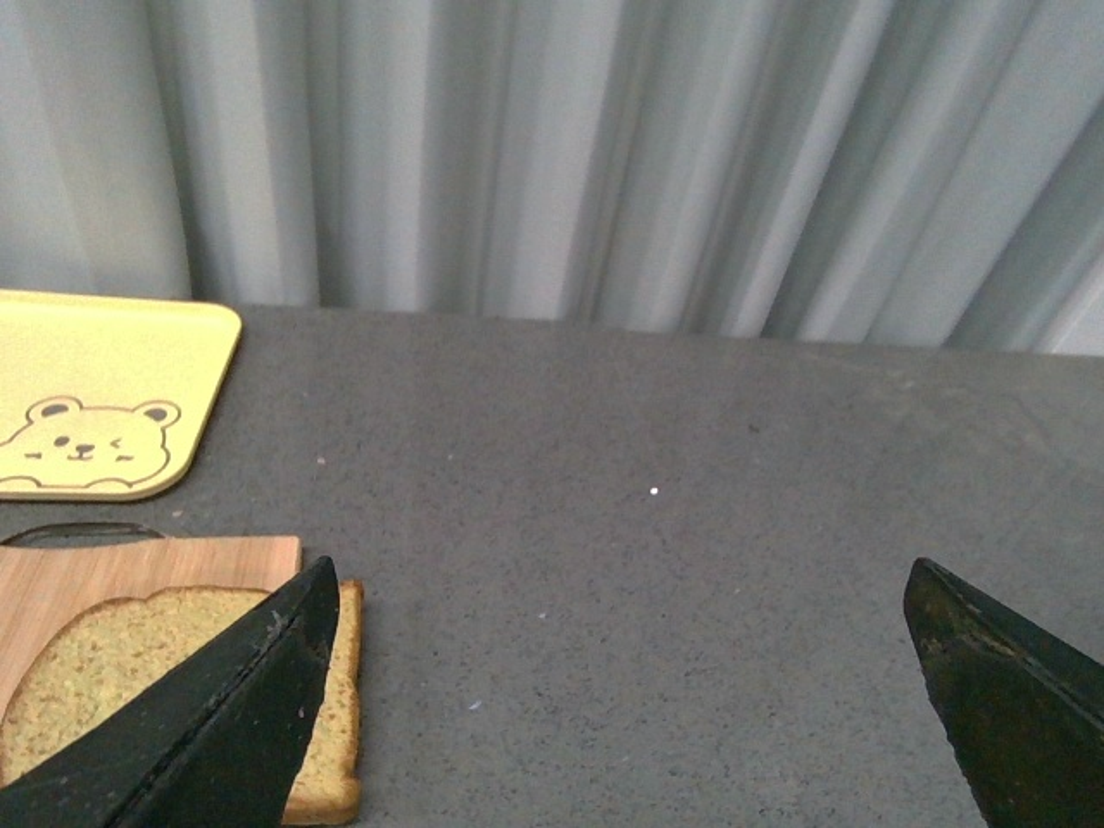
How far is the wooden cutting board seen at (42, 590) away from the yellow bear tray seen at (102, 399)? about 18.0 cm
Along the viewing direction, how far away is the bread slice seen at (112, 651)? about 32.0 cm
